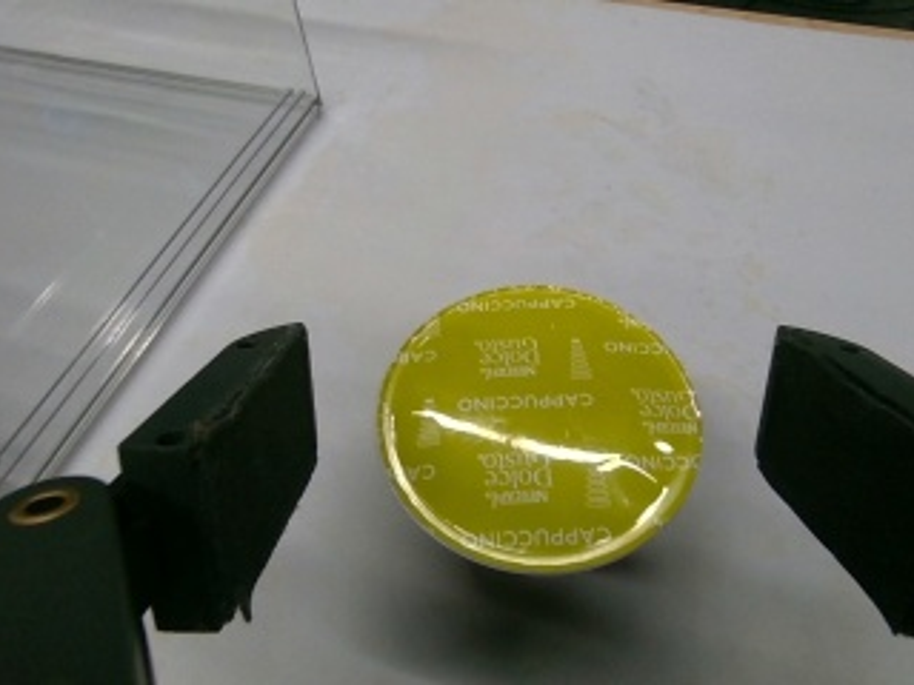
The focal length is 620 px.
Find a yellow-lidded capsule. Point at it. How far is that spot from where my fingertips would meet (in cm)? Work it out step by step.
Where the fingertips would meet: at (533, 378), depth ≈ 11.2 cm
Yellow-lidded capsule: at (541, 426), depth ≈ 10.0 cm
Forward = object depth − fingertip depth = 10.0 − 11.2 = -1.2 cm
Right of the fingertips ≈ 0.0 cm
Down from the fingertips ≈ 0.7 cm
Straight-line distance = √(forward² + right² + down²) = √((-1.2)² + 0.0² + 0.7²) = 1.4 cm
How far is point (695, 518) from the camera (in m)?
0.131
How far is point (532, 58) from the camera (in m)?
0.233
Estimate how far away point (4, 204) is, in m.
0.189
